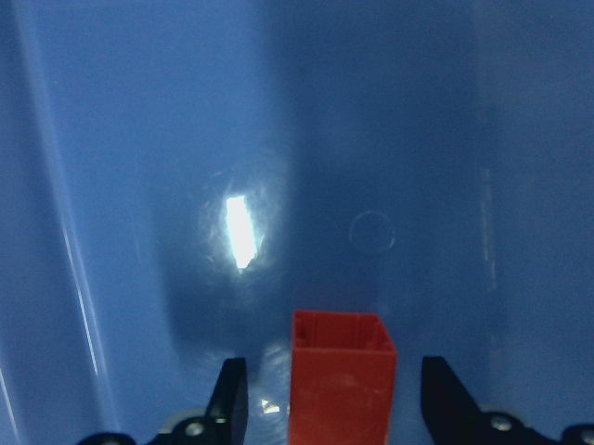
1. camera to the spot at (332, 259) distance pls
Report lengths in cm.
~16 cm
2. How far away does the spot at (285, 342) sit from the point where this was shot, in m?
~0.16 m
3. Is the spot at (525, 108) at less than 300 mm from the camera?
yes
